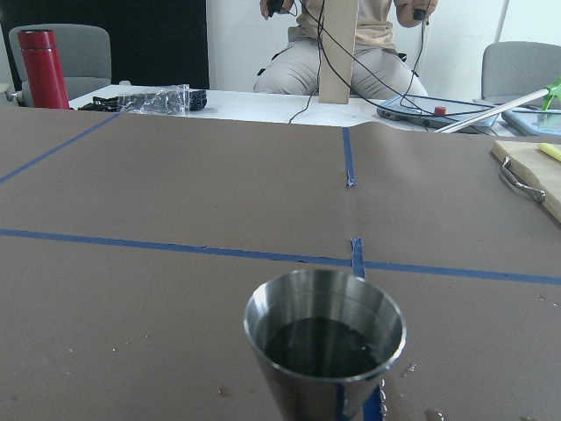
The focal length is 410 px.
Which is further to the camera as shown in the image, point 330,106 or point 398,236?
point 330,106

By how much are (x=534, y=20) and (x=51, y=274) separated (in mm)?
2764

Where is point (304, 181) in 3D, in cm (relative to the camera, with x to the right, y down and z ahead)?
(2.9, -3.7, 49.3)

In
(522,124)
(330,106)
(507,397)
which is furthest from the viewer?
(330,106)

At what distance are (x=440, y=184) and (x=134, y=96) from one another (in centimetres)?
81.4

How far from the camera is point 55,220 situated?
1.305 ft

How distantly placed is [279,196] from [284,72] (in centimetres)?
109.7

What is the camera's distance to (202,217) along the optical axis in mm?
409

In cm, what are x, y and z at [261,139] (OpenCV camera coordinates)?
(-3.0, -11.2, 62.8)

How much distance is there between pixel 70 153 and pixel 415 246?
46.3cm

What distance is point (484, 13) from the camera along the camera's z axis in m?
2.28

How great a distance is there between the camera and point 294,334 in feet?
0.48

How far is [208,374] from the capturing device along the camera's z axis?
24.3cm

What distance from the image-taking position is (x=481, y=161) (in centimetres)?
56.9

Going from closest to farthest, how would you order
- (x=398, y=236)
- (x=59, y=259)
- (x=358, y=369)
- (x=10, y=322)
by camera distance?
(x=358, y=369), (x=10, y=322), (x=59, y=259), (x=398, y=236)

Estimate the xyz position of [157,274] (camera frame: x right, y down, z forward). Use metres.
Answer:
(-0.099, 0.049, 0.328)

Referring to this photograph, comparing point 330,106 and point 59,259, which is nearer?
point 59,259

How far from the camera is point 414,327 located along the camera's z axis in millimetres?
282

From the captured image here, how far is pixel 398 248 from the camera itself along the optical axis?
37.0cm

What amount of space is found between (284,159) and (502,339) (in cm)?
35.7

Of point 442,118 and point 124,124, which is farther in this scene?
point 442,118

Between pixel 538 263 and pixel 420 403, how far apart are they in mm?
202

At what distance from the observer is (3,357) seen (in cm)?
25.0
